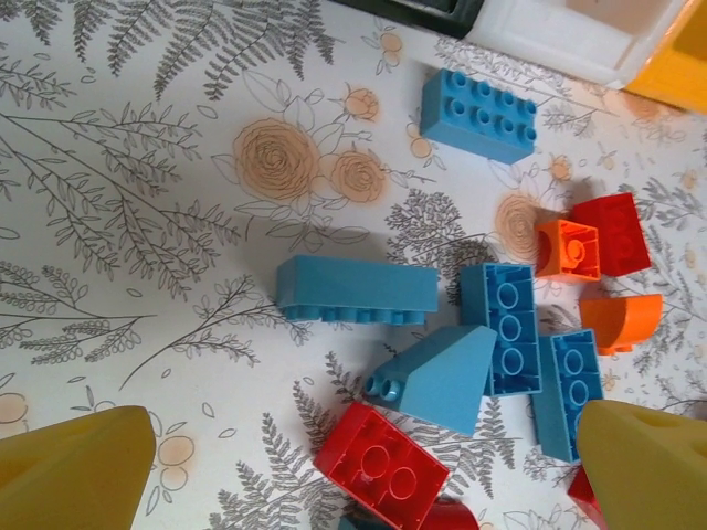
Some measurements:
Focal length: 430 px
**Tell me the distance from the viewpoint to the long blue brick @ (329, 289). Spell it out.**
One hundred sixty-six millimetres.

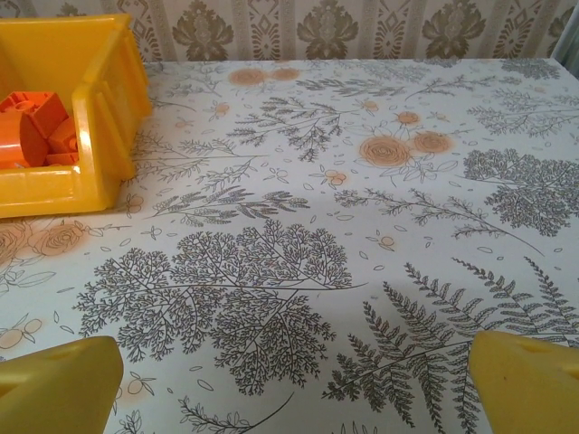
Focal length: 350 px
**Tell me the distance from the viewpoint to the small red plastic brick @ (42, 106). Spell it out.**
Two hundred forty-two millimetres.

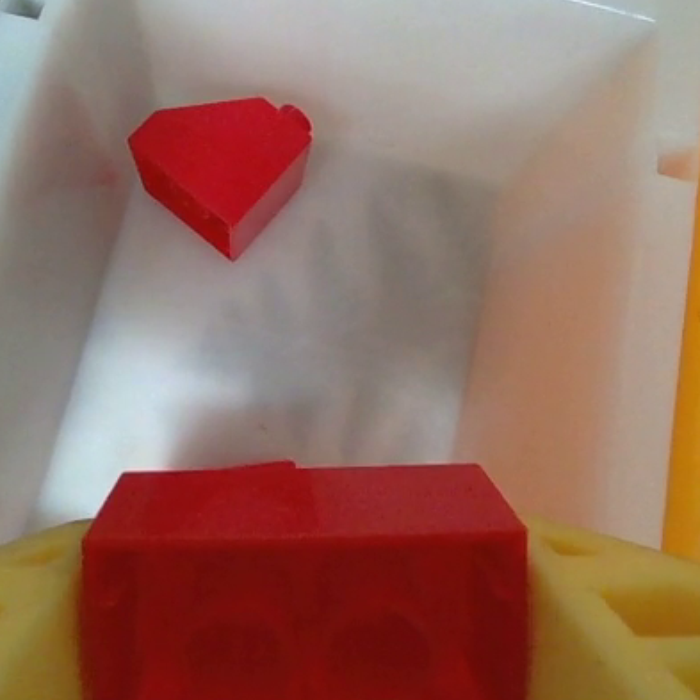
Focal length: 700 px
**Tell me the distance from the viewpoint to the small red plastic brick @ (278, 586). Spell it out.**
Seventy-one millimetres.

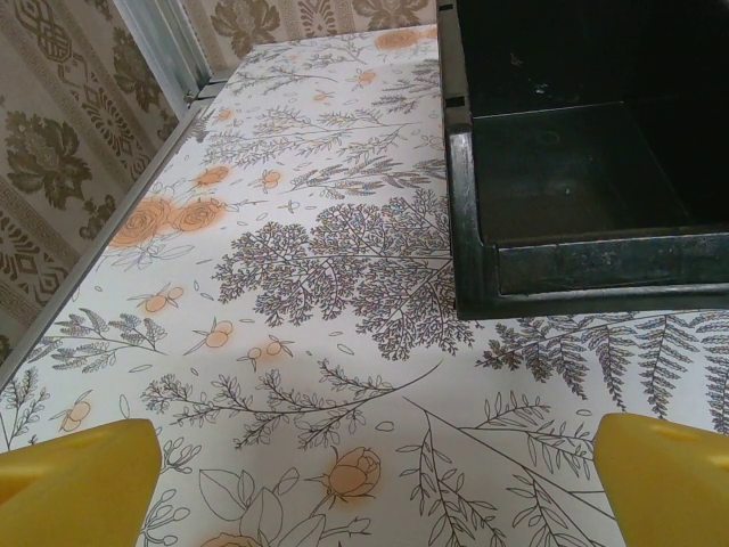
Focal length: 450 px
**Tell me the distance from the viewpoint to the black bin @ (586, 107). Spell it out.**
Two hundred seventy-two millimetres.

